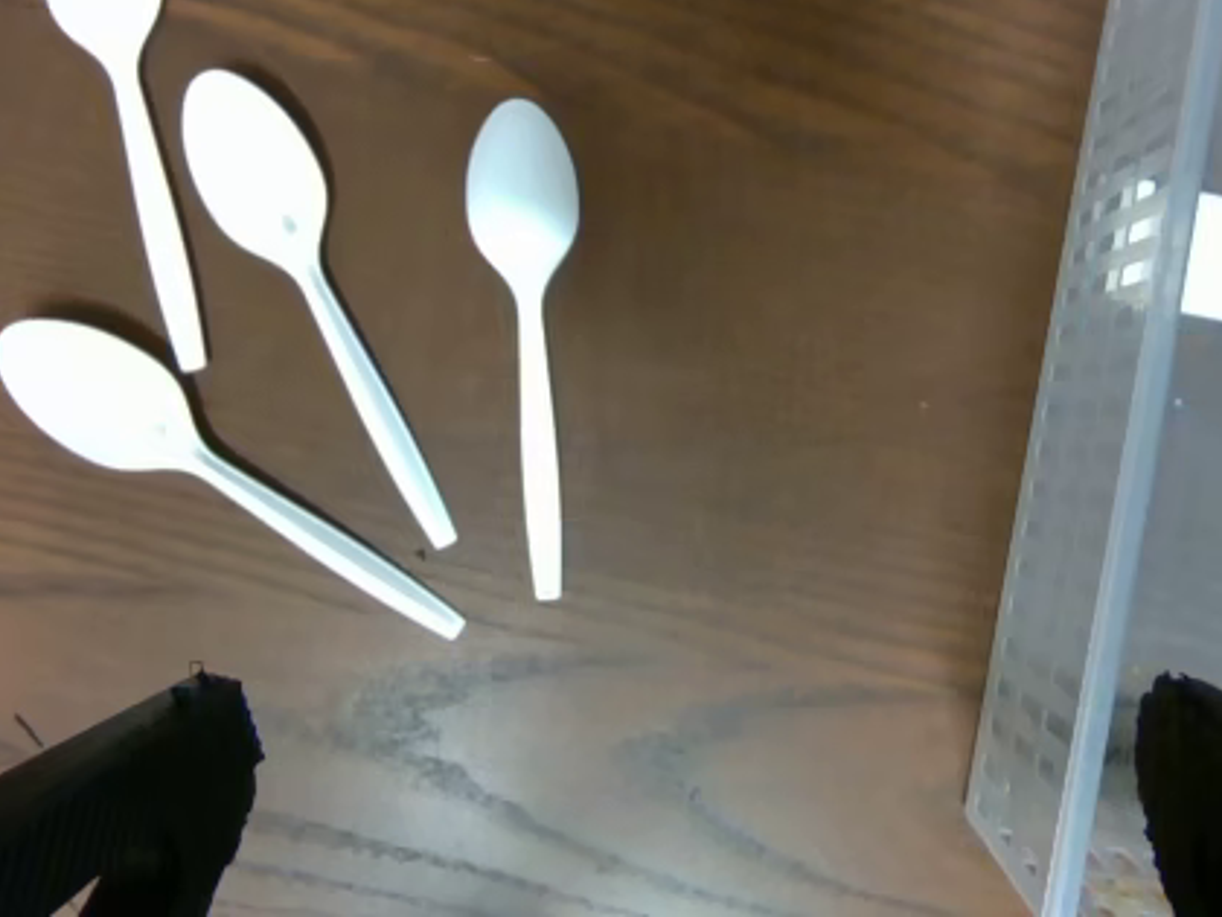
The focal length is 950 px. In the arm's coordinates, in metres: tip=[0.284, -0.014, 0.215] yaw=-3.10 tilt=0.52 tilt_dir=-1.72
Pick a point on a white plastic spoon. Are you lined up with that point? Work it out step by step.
White plastic spoon: pixel (254, 164)
Going straight down, the gripper lands at: (608, 531)
Error right in the image ≈ -0.117 m
Error up in the image ≈ 0.119 m
Image right, in the arm's axes = (cos(yaw), sin(yaw)) = (cos(-3.10), sin(-3.10)) = (-0.999, -0.042)
Image up, in the arm's axes = (-sin(yaw), cos(yaw)) = (0.042, -0.999)
Move = error right * image right + error up * image up = -0.117 * (-0.999, -0.042) + 0.119 * (0.042, -0.999) = (0.122, -0.114) m
New position = tip + move = (0.284, -0.014) + (0.122, -0.114) = (0.406, -0.128) m
Length of the move = sqrt(0.122^2 + (-0.114)^2) = 0.167 m
Lined up (within 0.02 m)? 0.167 >= 0.02, so no
